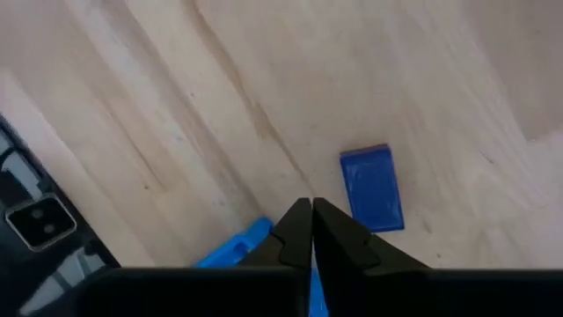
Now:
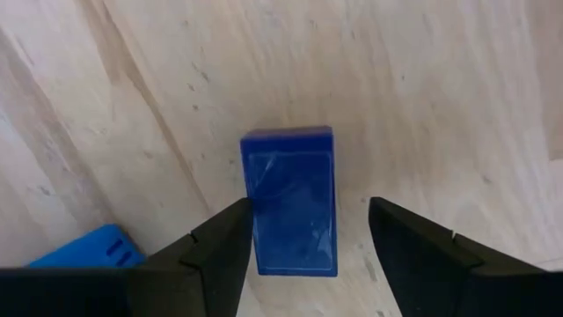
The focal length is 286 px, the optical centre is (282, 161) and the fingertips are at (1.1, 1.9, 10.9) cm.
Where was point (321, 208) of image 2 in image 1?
[389, 190]
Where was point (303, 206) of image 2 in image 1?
[378, 191]
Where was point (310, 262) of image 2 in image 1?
[388, 222]
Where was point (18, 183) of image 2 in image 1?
[207, 199]
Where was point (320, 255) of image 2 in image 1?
[393, 217]
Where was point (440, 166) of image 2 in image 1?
[456, 155]
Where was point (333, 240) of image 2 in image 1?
[399, 207]
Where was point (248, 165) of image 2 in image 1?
[346, 173]
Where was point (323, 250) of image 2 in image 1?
[394, 214]
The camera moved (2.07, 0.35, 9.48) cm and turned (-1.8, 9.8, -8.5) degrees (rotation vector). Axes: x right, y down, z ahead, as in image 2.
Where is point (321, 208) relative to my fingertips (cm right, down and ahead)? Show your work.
Same point in image 1: (389, 190)
Lens distortion: small, but the shift is too small to rely on once the turn is undone
Estimated depth ≈ 10.6 cm
Right of the camera = (x − centre x) × depth ÷ focal length = (321 − 282) × 10.6 ÷ 286 = 1.4 cm
Down from the camera = (y − centre y) × depth ÷ focal length = (208 − 161) × 10.6 ÷ 286 = 1.7 cm
From the fingertips = (right, down, depth) − fingertips = (1.4, 1.7, 10.6) − (1.1, 1.9, 10.9) = (0.3, -0.2, -0.3) cm
Between the fingers? yes
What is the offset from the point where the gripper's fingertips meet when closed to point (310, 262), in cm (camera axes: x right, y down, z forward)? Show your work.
Same point in image 1: (388, 222)
Lens distortion: small
Without the rotation = (388, 222) rotated by (1.8, -9.8, 8.5) degrees = (326, 221)
Shift in y = 221 − 262 = -41 px
Pixels from centre = 221 − 161 = 60 px
Depth = (focal length × move down − pixels from centre × move ahead) ÷ shift = (286 × 0.35 − 60 × 9.48) ÷ (-41) = (100.1 − 568.8) ÷ (-41) = -468.7 ÷ (-41) = 11.4 cm
Right of the camera = (x − centre x) × depth ÷ focal length = (310 − 282) × 11.4 ÷ 286 = 1.1 cm
Down from the camera = (y − centre y) × depth ÷ focal length = (262 − 161) × 11.4 ÷ 286 = 4.0 cm
From the fingertips = (right, down, depth) − fingertips = (1.1, 4.0, 11.4) − (1.1, 1.9, 10.9) = (0.0, 2.1, 0.5) cm
Between the fingers? no
